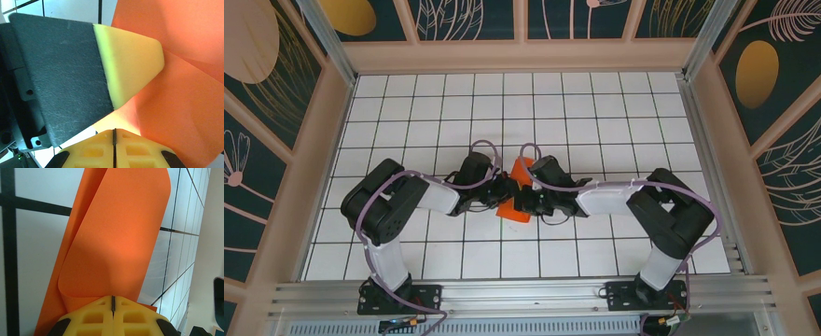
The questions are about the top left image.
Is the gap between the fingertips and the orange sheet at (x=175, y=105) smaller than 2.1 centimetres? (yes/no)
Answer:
no
